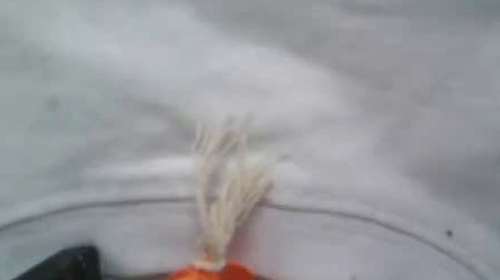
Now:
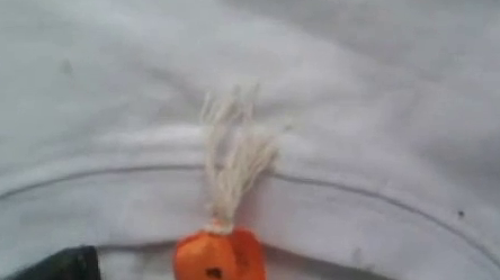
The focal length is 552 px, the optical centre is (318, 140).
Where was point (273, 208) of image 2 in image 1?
[266, 236]
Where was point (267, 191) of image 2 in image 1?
[262, 222]
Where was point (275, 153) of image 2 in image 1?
[270, 183]
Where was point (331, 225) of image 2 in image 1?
[325, 250]
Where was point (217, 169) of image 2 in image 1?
[210, 202]
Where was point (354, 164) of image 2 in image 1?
[347, 190]
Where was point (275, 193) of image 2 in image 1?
[270, 224]
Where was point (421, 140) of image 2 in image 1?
[413, 163]
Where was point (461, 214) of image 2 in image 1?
[449, 234]
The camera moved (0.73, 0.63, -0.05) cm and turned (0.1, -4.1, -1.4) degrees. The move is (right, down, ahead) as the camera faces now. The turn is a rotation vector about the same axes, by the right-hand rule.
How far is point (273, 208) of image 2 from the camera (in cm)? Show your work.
Same point in image 1: (266, 236)
Lens distortion: small
Corrected for the turn = (266, 236) rotated by (-0.1, 4.1, 1.4) degrees = (303, 236)
Disparity in x = 303 − 273 = 30 px
Pixels from centre = 303 − 318 = -15 px
Depth = (focal length × move right − pixels from centre × move ahead) / disparity = (552 × 0.73 − (-15) × (-0.05)) / 30 = (402.96 − 0.75) / 30 = 402.21 / 30 = 13.4 cm
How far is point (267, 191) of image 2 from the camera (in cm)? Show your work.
Same point in image 1: (262, 222)
Lens distortion: small
Corrected for the turn = (262, 222) rotated by (-0.1, 4.1, 1.4) degrees = (300, 222)
Disparity in x = 300 − 267 = 33 px
Pixels from centre = 300 − 318 = -18 px
Depth = (focal length × move right − pixels from centre × move ahead) / disparity = (552 × 0.73 − (-18) × (-0.05)) / 33 = (402.96 − 0.9) / 33 = 402.06 / 33 = 12.2 cm
